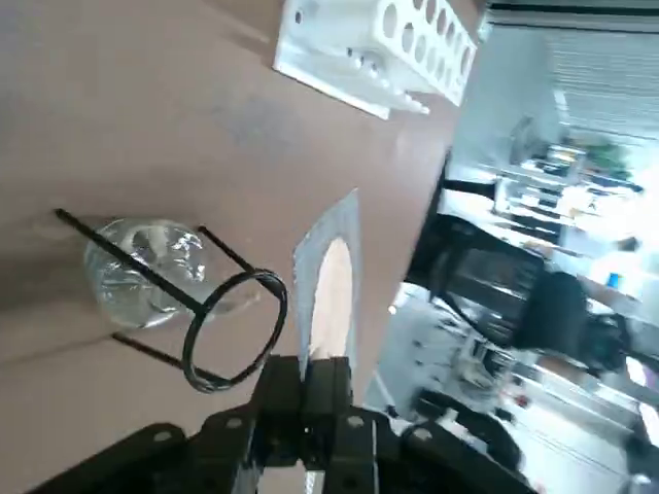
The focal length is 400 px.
What distance separates the surface at (59,447) from the camera, in millimetres? Answer in JSON.
Answer:
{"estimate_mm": 309}
How much farther than the surface at (557,58) is the surface at (545,401) from the camera, in millimetres? Answer in JSON.
Answer:
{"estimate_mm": 832}
Check: the surface at (589,216) nearer than 10000 mm to camera? Answer in JSON.
Answer:
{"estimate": true}
Range to the surface at (108,346), in millimetres? Answer in JSON.
Answer:
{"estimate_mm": 314}
How far would I have to move to get from the surface at (269,390) to the surface at (108,346) in a straight line, in millimetres? Answer in JSON.
Answer:
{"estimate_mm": 252}
Checking: how far is the surface at (545,401) from the surface at (290,344), in millimetres? Answer in JSON.
Answer:
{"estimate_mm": 5470}
